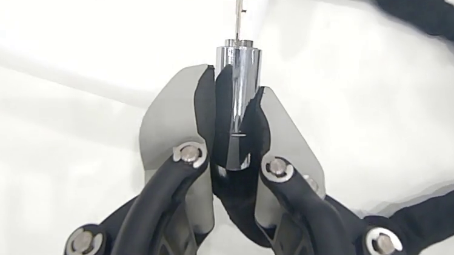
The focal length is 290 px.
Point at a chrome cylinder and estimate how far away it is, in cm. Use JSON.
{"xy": [237, 54], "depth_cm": 11.3}
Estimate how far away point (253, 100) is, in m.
0.112
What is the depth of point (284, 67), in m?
0.199
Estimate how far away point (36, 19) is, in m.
0.145
